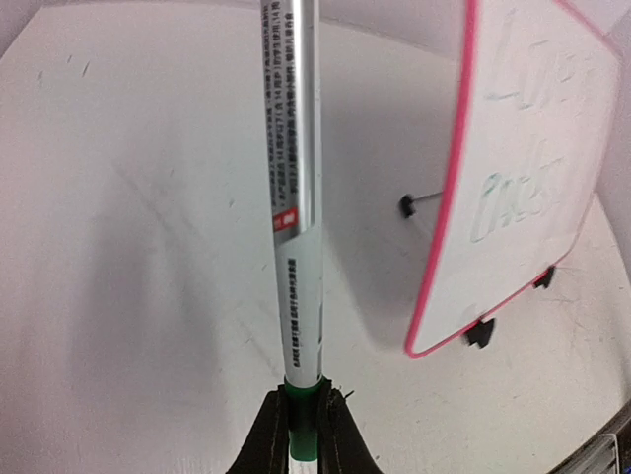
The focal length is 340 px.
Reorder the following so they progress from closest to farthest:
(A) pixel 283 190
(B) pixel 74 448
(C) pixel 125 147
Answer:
(A) pixel 283 190 → (B) pixel 74 448 → (C) pixel 125 147

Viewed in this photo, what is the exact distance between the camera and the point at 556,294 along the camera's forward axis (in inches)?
14.60

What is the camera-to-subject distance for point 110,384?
199 millimetres

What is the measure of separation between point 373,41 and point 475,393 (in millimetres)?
534

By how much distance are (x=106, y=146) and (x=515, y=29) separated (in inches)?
13.56

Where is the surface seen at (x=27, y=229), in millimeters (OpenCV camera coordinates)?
(-247, -1, 225)

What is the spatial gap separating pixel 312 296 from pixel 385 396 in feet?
0.746

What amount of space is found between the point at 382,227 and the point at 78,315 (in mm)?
285

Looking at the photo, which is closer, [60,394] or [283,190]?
[283,190]

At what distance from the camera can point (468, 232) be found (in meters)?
0.196

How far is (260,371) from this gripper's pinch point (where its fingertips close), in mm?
158

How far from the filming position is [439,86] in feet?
1.635

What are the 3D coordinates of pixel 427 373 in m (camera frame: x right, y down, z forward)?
(0.109, 0.129, 0.272)

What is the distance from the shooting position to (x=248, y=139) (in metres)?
0.331

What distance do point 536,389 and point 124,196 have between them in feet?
1.574

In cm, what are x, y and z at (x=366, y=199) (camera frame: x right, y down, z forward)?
(6.0, -3.1, 33.8)

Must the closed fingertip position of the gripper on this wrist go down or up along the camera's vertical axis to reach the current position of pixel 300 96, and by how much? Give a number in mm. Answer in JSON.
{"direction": "up", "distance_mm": 76}

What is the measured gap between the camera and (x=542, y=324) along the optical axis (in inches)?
13.36

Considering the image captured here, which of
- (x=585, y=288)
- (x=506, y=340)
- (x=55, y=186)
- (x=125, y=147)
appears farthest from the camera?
(x=585, y=288)

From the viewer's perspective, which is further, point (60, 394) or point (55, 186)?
point (55, 186)

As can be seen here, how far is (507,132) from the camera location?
6.76 inches

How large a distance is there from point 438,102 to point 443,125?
5.5 centimetres

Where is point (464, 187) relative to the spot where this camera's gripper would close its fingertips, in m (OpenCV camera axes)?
(0.087, -0.076, 0.078)

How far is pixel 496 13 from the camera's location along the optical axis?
127 mm

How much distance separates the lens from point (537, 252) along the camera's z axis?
0.950 ft

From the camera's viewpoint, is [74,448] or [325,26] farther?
[325,26]

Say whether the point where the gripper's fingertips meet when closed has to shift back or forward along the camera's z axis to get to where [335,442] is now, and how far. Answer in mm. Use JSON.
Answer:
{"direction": "back", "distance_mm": 30}
